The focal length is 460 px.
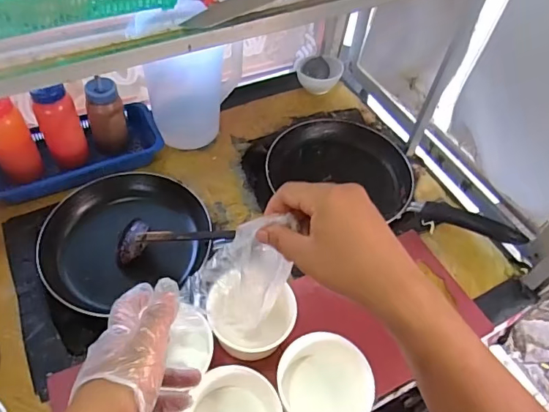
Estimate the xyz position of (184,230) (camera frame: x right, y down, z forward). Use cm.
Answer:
(-13.4, 3.5, 68.4)

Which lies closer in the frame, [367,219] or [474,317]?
[367,219]

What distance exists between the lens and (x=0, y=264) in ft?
2.130

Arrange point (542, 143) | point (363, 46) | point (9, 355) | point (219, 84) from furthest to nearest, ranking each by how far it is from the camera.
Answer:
point (363, 46) > point (219, 84) > point (542, 143) > point (9, 355)

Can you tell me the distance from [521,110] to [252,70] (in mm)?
483

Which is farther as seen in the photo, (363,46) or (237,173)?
(363,46)

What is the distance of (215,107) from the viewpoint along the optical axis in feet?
2.584

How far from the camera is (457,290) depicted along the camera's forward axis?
67.8 centimetres

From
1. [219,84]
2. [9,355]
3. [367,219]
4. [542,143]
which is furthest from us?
[219,84]

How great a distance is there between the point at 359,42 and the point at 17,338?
2.514 ft

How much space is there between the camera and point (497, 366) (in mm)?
345

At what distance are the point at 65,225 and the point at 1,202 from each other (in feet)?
0.419

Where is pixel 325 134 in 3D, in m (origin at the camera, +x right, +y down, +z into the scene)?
(0.089, -0.127, 0.816)

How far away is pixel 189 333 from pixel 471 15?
565 millimetres

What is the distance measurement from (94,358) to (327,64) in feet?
2.375

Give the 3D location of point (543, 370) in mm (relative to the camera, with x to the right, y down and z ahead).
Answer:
(907, 554, 1623)

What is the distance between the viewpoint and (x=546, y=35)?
579mm

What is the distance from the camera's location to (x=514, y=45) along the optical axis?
0.618 metres

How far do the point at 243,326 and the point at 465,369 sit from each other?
0.957 ft

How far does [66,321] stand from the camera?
0.613 m

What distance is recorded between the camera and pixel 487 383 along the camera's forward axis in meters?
0.331

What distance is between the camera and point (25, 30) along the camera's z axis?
1.325 ft

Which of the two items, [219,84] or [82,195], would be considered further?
[219,84]
